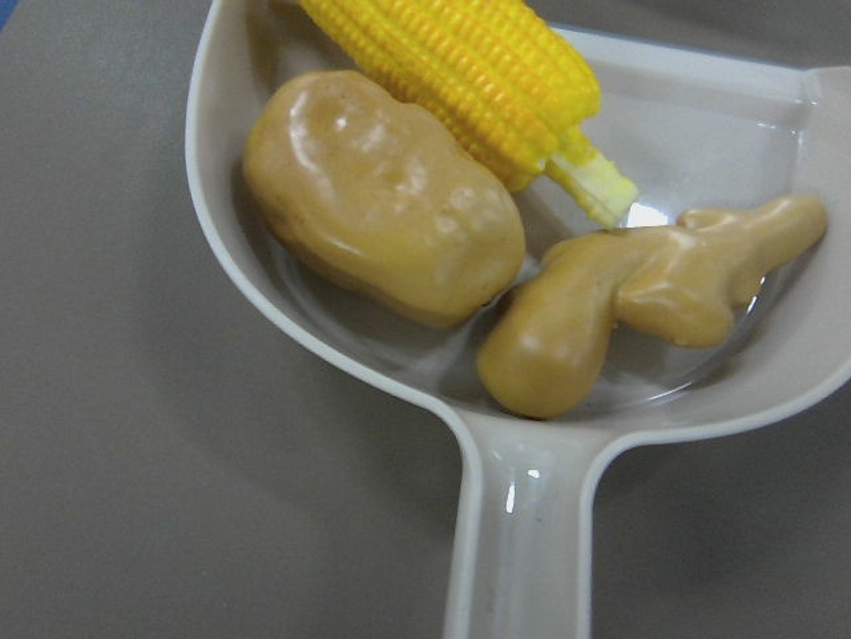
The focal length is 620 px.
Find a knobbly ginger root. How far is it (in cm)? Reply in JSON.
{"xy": [672, 282], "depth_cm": 19.6}
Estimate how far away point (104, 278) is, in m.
0.217
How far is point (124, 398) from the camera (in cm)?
20.9
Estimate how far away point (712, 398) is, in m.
0.197
